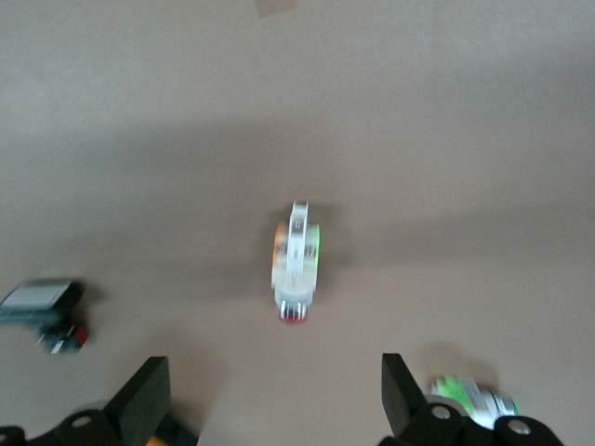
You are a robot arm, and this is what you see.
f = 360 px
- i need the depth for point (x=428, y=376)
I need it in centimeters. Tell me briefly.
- Looking through the camera, point (x=428, y=376) is about 30.7cm away.
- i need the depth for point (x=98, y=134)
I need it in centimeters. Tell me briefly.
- Looking through the camera, point (x=98, y=134) is about 24.3cm away.
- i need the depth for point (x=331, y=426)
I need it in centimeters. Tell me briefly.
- Looking through the camera, point (x=331, y=426) is about 33.5cm away.
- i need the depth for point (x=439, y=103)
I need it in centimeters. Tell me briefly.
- Looking through the camera, point (x=439, y=103) is about 22.5cm away.
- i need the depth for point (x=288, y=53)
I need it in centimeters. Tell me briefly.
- Looking through the camera, point (x=288, y=53) is about 21.9cm away.
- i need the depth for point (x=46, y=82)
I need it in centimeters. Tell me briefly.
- Looking through the camera, point (x=46, y=82) is about 23.2cm away.
